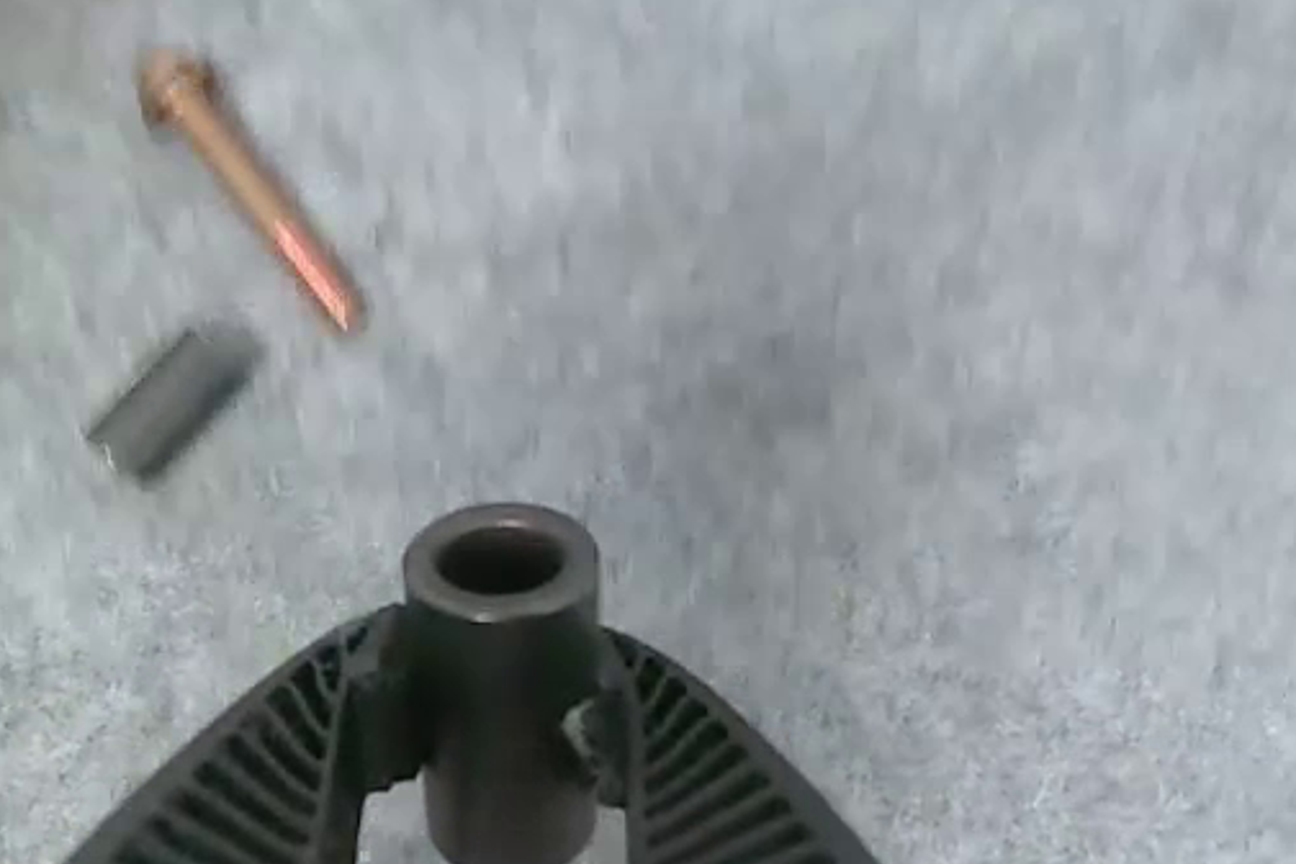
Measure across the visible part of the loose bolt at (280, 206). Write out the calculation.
Actual span: about 7.4 cm
Edges: (147, 55), (365, 302)
Apparent span = sqrt((365 - 147)^2 + (302 - 55)^2) = 329 px
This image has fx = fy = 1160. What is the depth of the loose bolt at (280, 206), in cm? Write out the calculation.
Depth = focal length * actual span / apparent span = 1160 * 7.4 / 329 = 26.1 cm
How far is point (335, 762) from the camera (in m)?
0.10
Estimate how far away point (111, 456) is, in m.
0.25
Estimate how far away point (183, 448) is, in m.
0.26
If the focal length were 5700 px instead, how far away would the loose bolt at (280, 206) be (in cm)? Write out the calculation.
Depth = focal length * actual span / apparent span = 5700 * 7.4 / 329 = 128.2 cm
